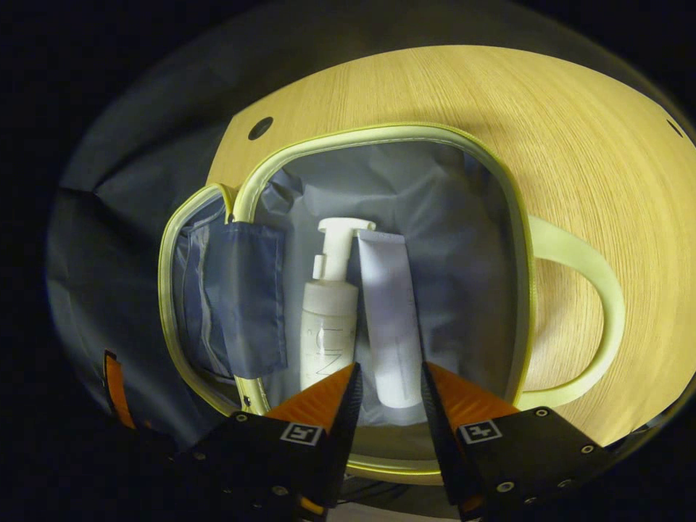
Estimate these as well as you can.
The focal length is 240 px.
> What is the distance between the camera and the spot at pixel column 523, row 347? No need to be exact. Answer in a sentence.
I'd say 85 mm.
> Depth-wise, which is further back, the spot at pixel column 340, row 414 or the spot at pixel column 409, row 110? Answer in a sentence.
The spot at pixel column 409, row 110 lies farther out.
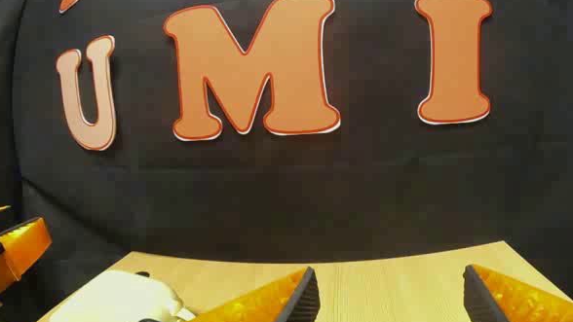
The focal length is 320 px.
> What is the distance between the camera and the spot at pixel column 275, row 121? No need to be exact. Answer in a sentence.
I'd say 619 mm.
